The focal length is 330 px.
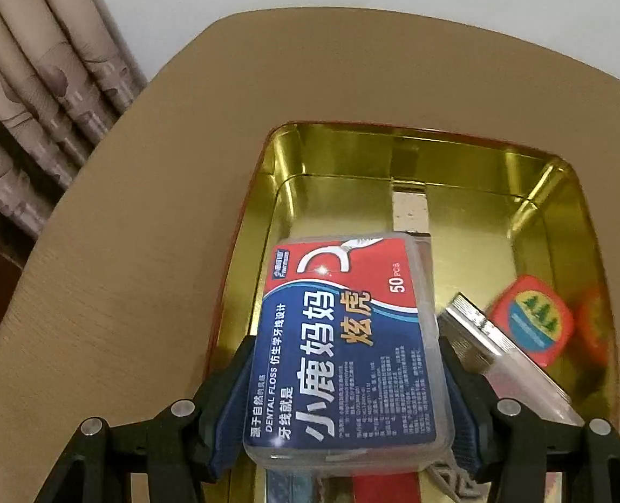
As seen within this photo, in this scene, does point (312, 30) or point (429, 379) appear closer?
point (429, 379)

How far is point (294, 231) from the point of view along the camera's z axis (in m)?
0.20

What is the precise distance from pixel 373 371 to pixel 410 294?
1.21 inches

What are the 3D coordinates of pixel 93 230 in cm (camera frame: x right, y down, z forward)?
(-18.2, -1.8, 23.6)

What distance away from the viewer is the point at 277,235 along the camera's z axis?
18.9cm

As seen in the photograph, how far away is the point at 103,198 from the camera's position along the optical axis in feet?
0.82

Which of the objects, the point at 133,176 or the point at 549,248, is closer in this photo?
the point at 549,248

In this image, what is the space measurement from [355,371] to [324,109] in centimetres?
21.8

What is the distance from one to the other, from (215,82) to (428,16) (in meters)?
0.26

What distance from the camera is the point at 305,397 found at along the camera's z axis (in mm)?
91

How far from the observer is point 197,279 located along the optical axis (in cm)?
19.8

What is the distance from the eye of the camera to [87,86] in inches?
19.72

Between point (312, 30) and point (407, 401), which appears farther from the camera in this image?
point (312, 30)

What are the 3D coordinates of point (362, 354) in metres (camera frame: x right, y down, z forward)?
(0.016, 0.031, 0.098)

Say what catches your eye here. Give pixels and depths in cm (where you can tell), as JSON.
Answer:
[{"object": "clear dental floss box", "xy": [345, 350]}, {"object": "tin", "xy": [462, 166]}, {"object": "patterned curtain", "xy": [8, 80]}, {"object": "red rounded block", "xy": [532, 319], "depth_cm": 12.7}, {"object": "silver lighter-like case", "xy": [488, 344]}]

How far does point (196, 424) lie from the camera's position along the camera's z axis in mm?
76

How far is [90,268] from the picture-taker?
0.716ft

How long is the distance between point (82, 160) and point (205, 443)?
2.407ft
